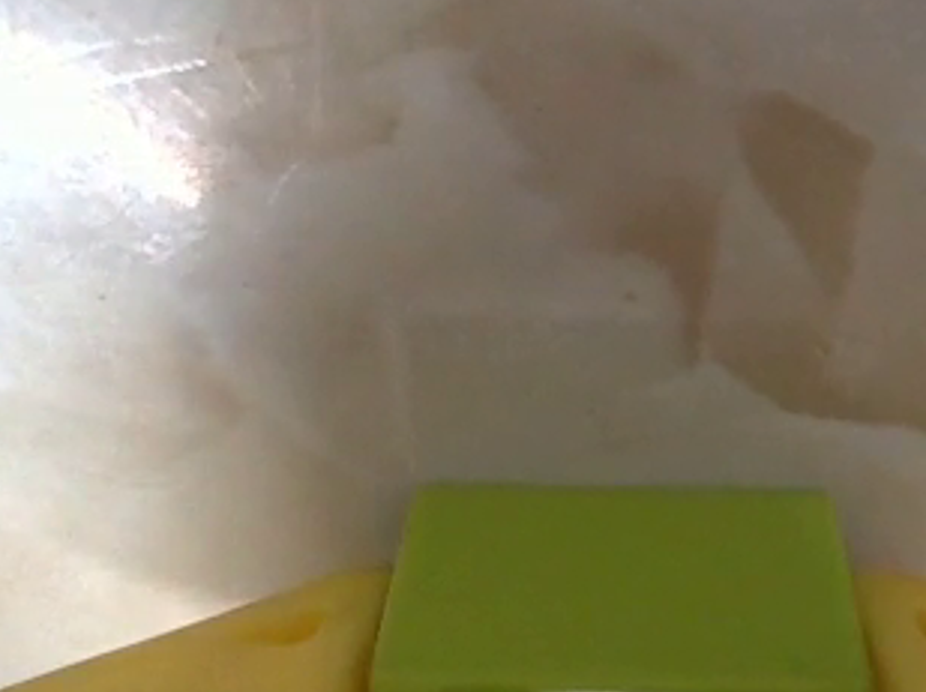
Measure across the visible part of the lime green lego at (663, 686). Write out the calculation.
Actual size ≈ 3.2 cm
Endpoints: (370, 686), (870, 686)
Size in the image = 870 - 370 = 500 px
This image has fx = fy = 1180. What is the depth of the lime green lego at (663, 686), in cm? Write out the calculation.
Distance from the camera = focal length × actual size / size in the image = 1180 × 3.2 / 500 = 7.6 cm
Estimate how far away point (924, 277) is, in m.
0.082
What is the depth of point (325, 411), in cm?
8.7
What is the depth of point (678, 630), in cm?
7.8
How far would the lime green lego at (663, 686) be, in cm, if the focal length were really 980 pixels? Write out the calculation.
Distance from the camera = focal length × actual size / size in the image = 980 × 3.2 / 500 = 6.3 cm
